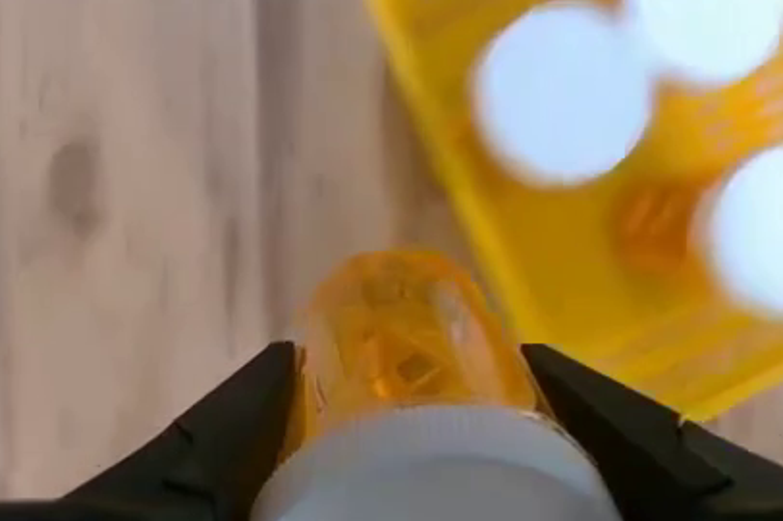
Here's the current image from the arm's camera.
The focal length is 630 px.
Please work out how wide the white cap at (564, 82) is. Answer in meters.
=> 0.045 m
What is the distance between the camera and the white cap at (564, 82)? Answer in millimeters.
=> 157 mm
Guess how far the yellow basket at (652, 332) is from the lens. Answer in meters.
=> 0.225 m
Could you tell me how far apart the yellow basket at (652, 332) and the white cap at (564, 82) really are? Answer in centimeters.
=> 11.2 cm
